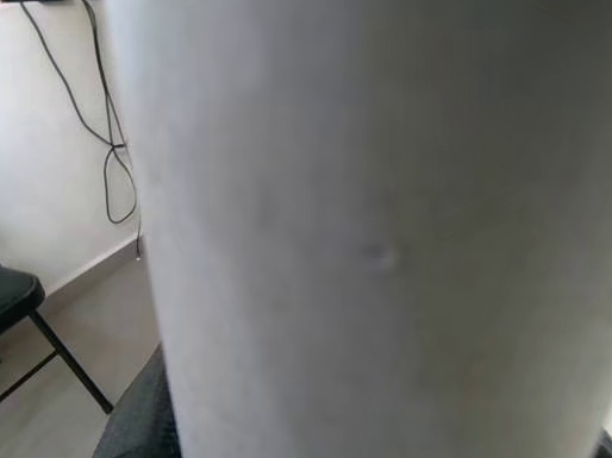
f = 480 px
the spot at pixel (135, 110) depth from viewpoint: 54 mm.
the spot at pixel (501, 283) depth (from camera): 50 mm.
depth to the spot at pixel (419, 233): 48 mm.
